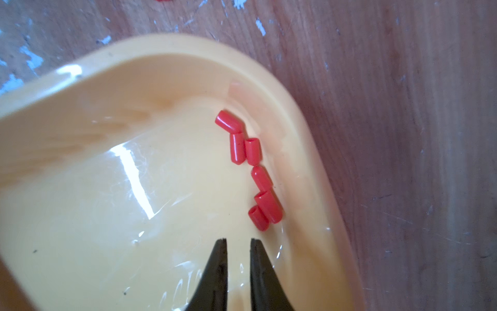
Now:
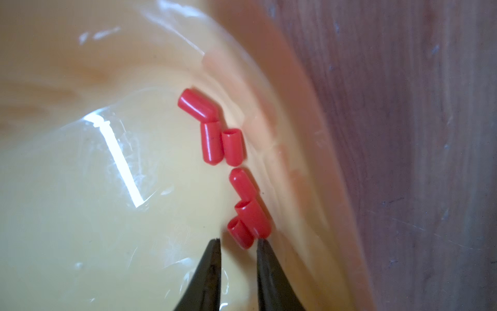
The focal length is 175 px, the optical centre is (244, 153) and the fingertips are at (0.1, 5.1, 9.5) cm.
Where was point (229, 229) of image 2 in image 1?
[250, 214]
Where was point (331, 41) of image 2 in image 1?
[322, 74]
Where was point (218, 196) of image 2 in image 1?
[241, 188]
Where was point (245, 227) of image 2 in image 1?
[262, 212]
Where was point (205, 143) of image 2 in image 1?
[233, 148]
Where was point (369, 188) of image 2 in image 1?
[361, 185]
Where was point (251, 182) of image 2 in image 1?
[267, 176]
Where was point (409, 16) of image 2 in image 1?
[380, 56]
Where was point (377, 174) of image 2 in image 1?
[366, 174]
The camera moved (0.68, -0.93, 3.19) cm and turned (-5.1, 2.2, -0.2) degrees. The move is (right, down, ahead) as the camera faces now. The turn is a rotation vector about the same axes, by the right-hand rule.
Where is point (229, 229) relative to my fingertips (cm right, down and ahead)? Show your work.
Match in image 1: (250, 214)
Lens distortion: small
Without the rotation = (250, 214) rotated by (5.1, -2.2, 0.2) degrees = (243, 197)
Parallax in y = 197 - 229 = -32 px
Pixels from centre = 197 - 153 = 44 px
Depth = (focal length * move down - pixels from centre * move ahead) / parallax = (175 * (-0.93) - 44 * 3.19) / (-32) = (-162.75 - 140.36) / (-32) = -303.11 / (-32) = 9.5 cm
Right of the camera ≈ -0.8 cm
Down from the camera ≈ 3.8 cm
From the fingertips = (right, down, depth) - fingertips = (-0.8, 3.8, 9.5) - (0.1, 5.1, 9.5) = (-0.9, -1.3, 0.0) cm
Is that point where the fingertips would close? maybe
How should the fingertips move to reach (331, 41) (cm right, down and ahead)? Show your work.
Match in image 1: (322, 74)
Lens distortion: small
Without the rotation = (322, 74) rotated by (5.1, -2.2, 0.2) degrees = (318, 56)
Parallax in y = 56 - 41 = 15 px
Pixels from centre = 56 - 153 = -97 px
Depth = (focal length * move down - pixels from centre * move ahead) / parallax = (175 * (-0.93) - (-97) * 3.19) / 15 = (-162.75 - (-309.43)) / 15 = 146.68 / 15 = 9.8 cm
Right of the camera ≈ 4.9 cm
Down from the camera ≈ -5.8 cm
From the fingertips = (right, down, depth) - fingertips = (4.9, -5.8, 9.8) - (0.1, 5.1, 9.5) = (4.8, -10.9, 0.3) cm
Is that point where the fingertips would close? no
